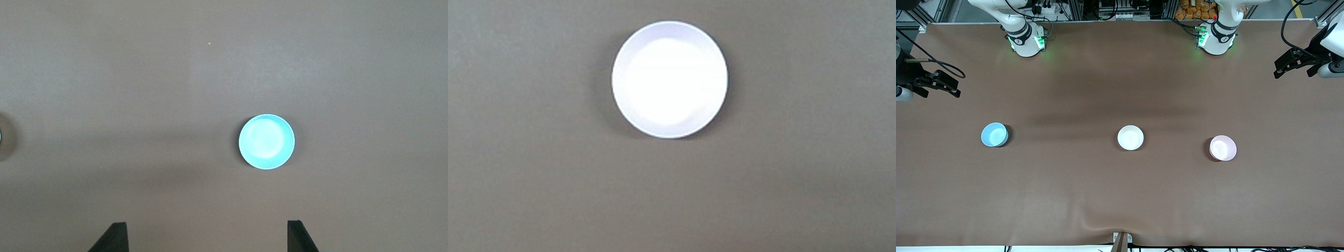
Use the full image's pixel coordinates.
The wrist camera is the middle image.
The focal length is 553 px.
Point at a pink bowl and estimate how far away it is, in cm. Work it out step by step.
Position in the image: (670, 80)
Opposite edges: (612, 80), (727, 80)
Apparent span = 727 - 612 = 115 px
True span ≈ 12.2 cm
Depth = focal length · true span / apparent span = 553 · 12.2 / 115 = 58.7 cm
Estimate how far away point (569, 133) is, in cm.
63.1
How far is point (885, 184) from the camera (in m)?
0.62
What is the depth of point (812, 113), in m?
0.62
